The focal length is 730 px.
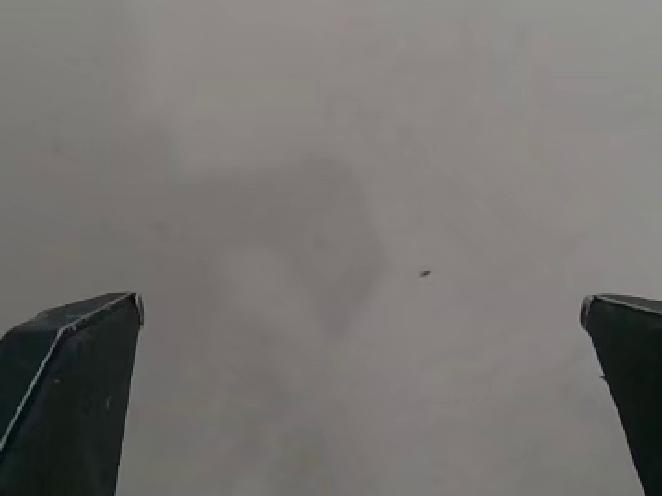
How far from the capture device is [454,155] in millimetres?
207

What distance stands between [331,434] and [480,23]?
0.465ft

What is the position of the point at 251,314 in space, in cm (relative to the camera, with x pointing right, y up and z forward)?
(-1.9, -1.6, 17.5)

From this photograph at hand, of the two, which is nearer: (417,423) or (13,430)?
(13,430)

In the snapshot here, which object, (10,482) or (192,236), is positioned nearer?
(10,482)

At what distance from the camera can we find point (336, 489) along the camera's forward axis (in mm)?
159

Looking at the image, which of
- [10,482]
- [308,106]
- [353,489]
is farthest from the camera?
[308,106]

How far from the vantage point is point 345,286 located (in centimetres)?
18.3

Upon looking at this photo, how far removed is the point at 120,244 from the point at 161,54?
0.063m

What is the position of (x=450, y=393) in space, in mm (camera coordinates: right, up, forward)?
(28, -34, 172)

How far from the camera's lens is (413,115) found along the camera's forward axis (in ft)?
0.694

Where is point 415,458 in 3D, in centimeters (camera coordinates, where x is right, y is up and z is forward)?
(1.9, -4.7, 16.4)

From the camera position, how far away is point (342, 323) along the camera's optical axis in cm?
17.8

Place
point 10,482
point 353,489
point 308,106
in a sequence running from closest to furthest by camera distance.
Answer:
point 10,482 < point 353,489 < point 308,106

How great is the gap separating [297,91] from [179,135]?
3.7cm

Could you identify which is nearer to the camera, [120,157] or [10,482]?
[10,482]

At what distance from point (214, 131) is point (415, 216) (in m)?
0.059

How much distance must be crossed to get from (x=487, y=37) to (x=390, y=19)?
32 millimetres

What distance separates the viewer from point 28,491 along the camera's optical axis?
0.064 m

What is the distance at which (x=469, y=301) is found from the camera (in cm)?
18.5

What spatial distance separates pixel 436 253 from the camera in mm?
191

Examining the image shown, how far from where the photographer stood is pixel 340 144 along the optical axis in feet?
0.666
